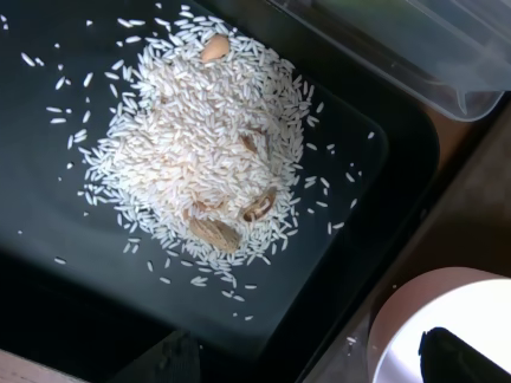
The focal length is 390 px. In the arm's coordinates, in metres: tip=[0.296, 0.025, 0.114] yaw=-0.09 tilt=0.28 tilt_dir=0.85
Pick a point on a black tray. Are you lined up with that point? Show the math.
Black tray: at (79, 313)
Going straight down, the gripper lands at: (269, 225)
Offset right in the image ≈ -0.102 m
Offset up in the image ≈ -0.046 m
Image right, in the arm's axes = (cos(yaw), sin(yaw)) = (cos(-0.09), sin(-0.09)) = (0.996, -0.090)
Image up, in the arm's axes = (-sin(yaw), cos(yaw)) = (0.090, 0.996)
Move = offset right × image right + offset up × image up = -0.102 × (0.996, -0.090) + (-0.046) × (0.090, 0.996) = (-0.106, -0.037) m
New position = tip + move = (0.296, 0.025) + (-0.106, -0.037) = (0.190, -0.012) m
Distance to move = √((-0.106)² + (-0.037)²) = 0.112 m
Lined up (within 0.02 m)? 0.112 ≥ 0.02, so no
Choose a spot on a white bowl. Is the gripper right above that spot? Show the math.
White bowl: at (502, 313)
Going straight down, the gripper lands at: (269, 225)
Offset right in the image ≈ 0.136 m
Offset up in the image ≈ -0.055 m
Image right, in the arm's axes = (cos(yaw), sin(yaw)) = (cos(-0.09), sin(-0.09)) = (0.996, -0.090)
Image up, in the arm's axes = (-sin(yaw), cos(yaw)) = (0.090, 0.996)
Move = offset right × image right + offset up × image up = 0.136 × (0.996, -0.090) + (-0.055) × (0.090, 0.996) = (0.131, -0.067) m
New position = tip + move = (0.296, 0.025) + (0.131, -0.067) = (0.427, -0.042) m
Distance to move = √(0.131² + (-0.067)²) = 0.147 m
Lined up (within 0.02 m)? 0.147 ≥ 0.02, so no
